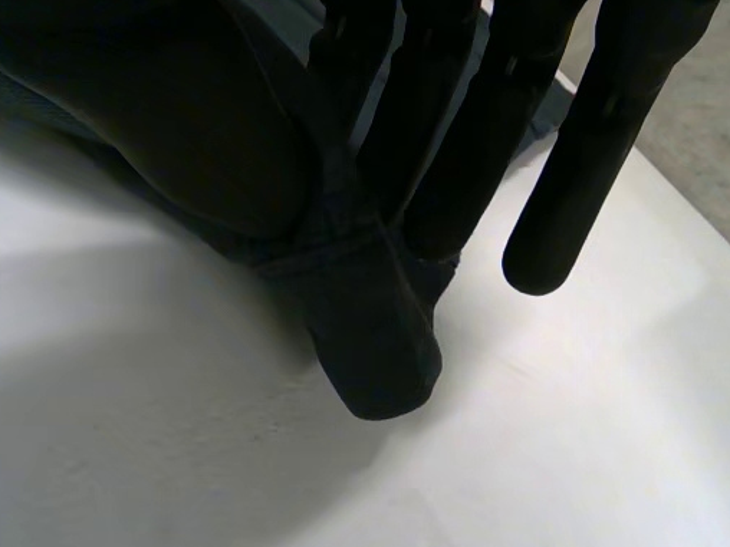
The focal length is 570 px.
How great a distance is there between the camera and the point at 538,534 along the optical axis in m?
0.148

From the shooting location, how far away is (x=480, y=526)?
0.139 meters

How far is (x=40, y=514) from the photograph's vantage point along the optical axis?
0.296 ft

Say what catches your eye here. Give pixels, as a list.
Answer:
- cloth (368, 339)

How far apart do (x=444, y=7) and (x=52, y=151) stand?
100 millimetres

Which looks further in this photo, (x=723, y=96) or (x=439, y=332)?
(x=723, y=96)

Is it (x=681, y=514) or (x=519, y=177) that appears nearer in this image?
(x=681, y=514)

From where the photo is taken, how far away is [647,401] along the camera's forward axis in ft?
0.750

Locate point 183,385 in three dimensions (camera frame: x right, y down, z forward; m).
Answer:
(-0.038, 0.024, 0.119)

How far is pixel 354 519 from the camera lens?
121 mm

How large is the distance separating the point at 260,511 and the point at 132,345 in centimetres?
4.3

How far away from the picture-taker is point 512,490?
15.3 centimetres

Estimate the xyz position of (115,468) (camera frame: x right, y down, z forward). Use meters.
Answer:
(-0.045, 0.035, 0.101)

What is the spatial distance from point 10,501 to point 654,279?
332 mm

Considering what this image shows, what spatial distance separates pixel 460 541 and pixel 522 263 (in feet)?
0.220

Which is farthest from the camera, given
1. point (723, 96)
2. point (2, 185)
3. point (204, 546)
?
point (723, 96)

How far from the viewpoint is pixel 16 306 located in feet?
0.361

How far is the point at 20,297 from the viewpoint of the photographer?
4.40 inches
